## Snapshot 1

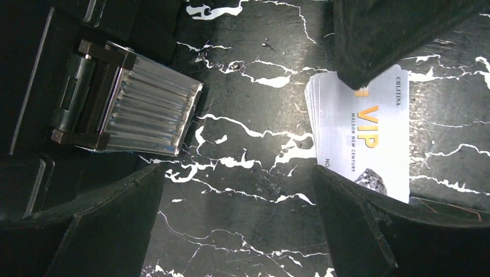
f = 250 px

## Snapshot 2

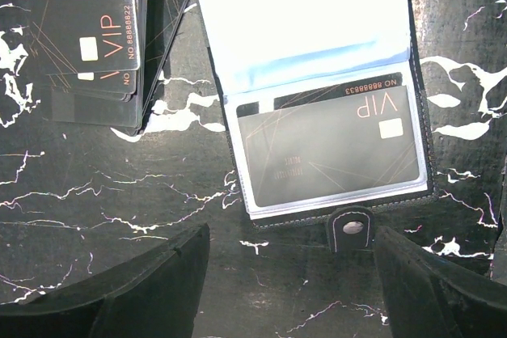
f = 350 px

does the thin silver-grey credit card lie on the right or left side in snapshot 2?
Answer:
right
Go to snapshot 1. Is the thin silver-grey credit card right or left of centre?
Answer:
right
